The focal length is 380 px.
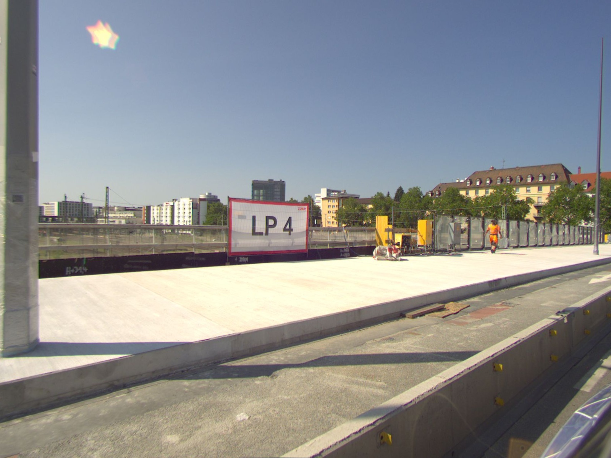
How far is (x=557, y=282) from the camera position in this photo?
37.6 ft

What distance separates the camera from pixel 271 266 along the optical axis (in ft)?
35.1

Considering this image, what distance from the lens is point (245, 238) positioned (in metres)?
12.0

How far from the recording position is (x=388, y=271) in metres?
10.5

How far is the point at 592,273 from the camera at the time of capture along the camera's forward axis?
13.8 m

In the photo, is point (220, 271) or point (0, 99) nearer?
point (0, 99)

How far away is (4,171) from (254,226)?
28.7 feet

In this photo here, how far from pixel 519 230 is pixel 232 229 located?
70.0 feet

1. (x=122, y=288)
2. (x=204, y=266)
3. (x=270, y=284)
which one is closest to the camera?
(x=122, y=288)

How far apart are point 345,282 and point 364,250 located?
26.5 feet

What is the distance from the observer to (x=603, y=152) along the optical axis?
22696mm

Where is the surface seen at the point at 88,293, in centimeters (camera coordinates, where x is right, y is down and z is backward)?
(-381, 109, -645)

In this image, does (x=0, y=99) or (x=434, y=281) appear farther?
(x=434, y=281)

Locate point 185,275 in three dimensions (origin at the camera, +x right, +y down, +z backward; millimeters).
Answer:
(-2749, 1029, -8506)

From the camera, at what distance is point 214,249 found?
11.4m

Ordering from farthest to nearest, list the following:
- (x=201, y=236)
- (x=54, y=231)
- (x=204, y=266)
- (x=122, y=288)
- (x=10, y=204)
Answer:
(x=201, y=236), (x=204, y=266), (x=54, y=231), (x=122, y=288), (x=10, y=204)

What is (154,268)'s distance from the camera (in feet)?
33.0

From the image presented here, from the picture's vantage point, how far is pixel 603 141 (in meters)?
22.6

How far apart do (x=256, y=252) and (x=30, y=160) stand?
8894mm

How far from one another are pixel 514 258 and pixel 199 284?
14.0m

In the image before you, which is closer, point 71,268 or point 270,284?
point 270,284

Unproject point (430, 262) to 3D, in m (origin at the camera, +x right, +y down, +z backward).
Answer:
(4.25, 1.10, -13.25)

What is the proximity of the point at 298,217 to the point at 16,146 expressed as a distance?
10.2m
